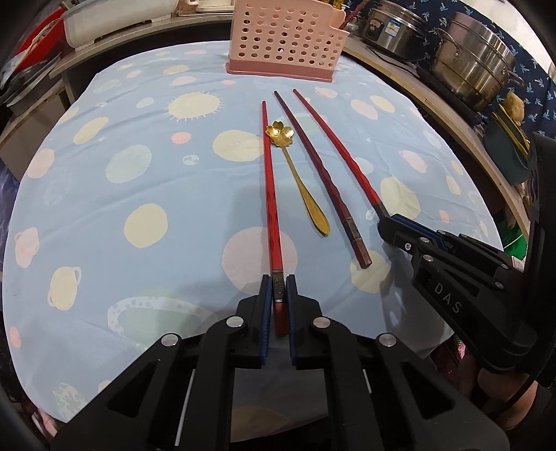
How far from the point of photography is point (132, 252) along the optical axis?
0.12 metres

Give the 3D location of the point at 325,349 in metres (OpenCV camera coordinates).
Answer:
(0.017, 0.045, 0.067)

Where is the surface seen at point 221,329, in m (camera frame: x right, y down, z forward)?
(-0.022, 0.040, 0.072)

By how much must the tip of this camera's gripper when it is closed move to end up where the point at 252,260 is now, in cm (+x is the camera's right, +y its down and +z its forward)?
(-1.7, -1.2, 0.5)

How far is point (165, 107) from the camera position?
20.1 cm

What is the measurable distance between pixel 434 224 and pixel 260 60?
1.077ft

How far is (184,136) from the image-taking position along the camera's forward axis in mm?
180

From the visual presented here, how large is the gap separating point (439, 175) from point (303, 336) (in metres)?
0.30

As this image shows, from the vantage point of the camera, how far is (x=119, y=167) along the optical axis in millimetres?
149

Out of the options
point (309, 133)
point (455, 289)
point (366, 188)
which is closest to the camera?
point (455, 289)

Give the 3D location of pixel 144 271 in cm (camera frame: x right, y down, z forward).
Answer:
(-8.7, 3.0, 11.7)

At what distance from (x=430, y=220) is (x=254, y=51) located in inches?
12.97

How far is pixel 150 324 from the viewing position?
0.10 metres

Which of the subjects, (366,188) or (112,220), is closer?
(112,220)

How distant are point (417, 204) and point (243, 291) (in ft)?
0.64

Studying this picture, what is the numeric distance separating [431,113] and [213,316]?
614 mm

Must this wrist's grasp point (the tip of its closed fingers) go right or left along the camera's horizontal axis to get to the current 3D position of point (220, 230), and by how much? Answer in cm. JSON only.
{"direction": "left", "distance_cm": 3.9}

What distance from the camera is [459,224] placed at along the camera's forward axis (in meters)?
0.20

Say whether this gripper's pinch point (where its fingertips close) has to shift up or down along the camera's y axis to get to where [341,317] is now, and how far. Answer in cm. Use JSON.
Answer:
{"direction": "down", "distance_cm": 2.6}

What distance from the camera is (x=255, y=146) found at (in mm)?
187

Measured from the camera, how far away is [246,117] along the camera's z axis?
209 mm

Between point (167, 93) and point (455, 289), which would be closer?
point (455, 289)

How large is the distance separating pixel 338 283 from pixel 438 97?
72.7 centimetres

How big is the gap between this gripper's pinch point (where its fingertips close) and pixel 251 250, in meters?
0.03

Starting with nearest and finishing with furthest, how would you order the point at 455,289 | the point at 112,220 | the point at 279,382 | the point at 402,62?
the point at 455,289, the point at 279,382, the point at 112,220, the point at 402,62

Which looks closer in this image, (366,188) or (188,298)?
(188,298)

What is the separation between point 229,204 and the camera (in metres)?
0.15
